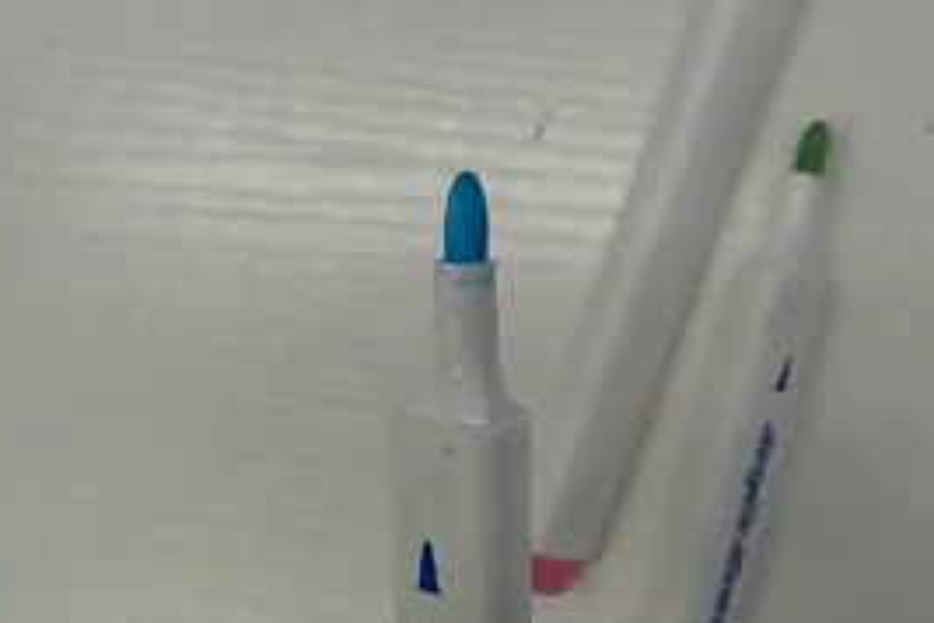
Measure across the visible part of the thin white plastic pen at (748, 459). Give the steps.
Actual size ≈ 1.2 cm
Opposite edges: (700, 447), (785, 469)
Size in pixels = √((785 − 700)² + (469 − 447)²) = 88 px
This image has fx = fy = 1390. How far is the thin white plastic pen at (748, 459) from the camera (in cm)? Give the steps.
Distance from the camera = focal length × actual size / size in pixels = 1390 × 1.2 / 88 = 19.0 cm
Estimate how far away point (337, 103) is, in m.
0.206
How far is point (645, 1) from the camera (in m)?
0.191
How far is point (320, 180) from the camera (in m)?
0.208
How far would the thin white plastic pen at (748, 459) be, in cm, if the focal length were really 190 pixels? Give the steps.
Distance from the camera = focal length × actual size / size in pixels = 190 × 1.2 / 88 = 2.6 cm
